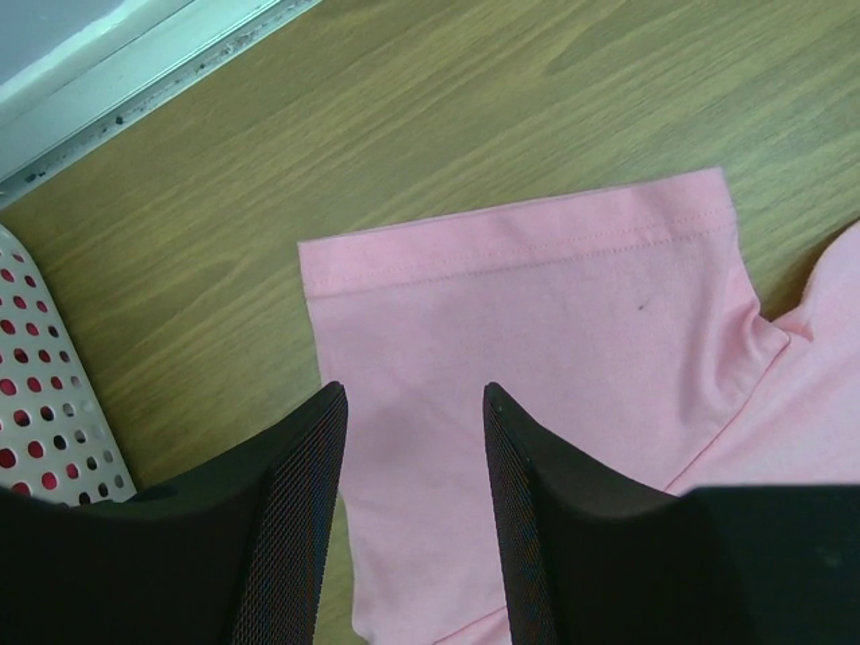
sideways alignment to the white slotted plastic basket at (61,456) ... 12.7 cm left
